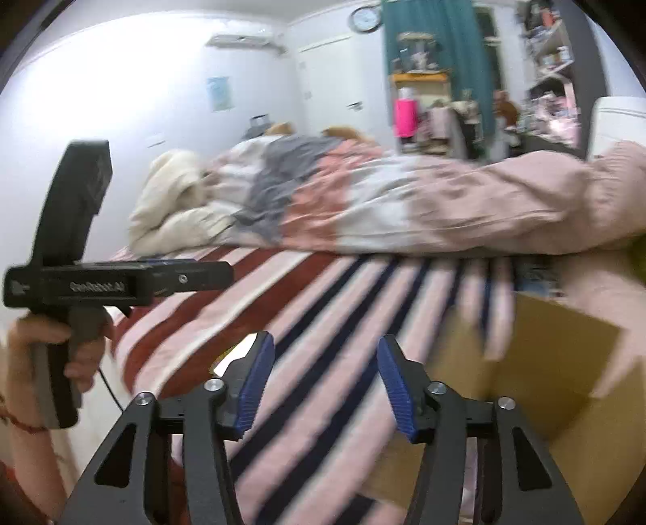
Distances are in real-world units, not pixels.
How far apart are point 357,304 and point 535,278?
1.322 ft

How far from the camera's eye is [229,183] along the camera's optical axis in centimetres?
71.8

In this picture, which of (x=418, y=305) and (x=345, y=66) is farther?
(x=345, y=66)

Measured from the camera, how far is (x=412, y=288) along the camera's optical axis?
44.1cm

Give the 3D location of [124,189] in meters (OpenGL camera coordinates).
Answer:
(-1.652, 0.719, -1.508)

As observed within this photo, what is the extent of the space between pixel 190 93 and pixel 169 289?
2635 millimetres

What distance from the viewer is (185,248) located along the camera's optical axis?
0.703 meters

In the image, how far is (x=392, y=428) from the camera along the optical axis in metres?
0.240

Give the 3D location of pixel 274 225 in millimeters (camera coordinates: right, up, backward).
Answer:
(-122, 129, -629)

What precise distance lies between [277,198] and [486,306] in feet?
1.850

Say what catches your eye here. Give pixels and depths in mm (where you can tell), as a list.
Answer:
- rumpled duvet (404, 202): 497 mm
- box (537, 364)

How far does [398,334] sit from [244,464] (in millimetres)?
282

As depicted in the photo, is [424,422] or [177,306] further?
[177,306]

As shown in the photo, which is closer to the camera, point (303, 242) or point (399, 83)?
point (303, 242)

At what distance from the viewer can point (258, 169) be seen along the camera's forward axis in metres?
0.718

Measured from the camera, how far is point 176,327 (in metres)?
0.422

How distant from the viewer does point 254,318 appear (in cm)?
42.6

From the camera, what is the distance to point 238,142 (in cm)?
234.1
